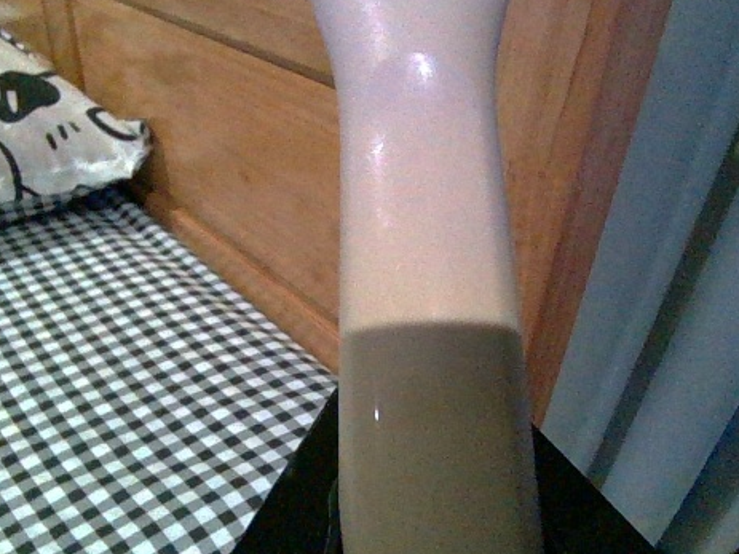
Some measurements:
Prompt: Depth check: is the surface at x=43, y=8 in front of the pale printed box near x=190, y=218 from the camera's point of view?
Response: I can't see the pale printed box here.

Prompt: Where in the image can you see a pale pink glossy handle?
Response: x=409, y=163

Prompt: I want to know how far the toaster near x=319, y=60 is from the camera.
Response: I don't see any toaster in this image.

